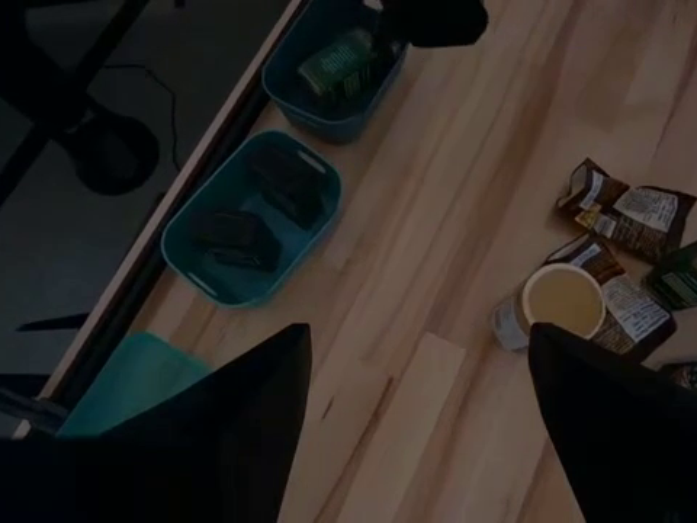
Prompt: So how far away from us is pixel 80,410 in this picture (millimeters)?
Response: 396 mm.

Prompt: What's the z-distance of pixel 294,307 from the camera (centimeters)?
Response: 44.8 cm.

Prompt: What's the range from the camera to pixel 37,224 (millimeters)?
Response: 1429 mm.

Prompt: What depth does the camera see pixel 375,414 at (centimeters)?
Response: 41.5 cm.

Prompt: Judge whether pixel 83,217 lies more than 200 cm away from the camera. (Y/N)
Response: N.

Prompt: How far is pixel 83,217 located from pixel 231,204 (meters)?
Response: 1.171 m.

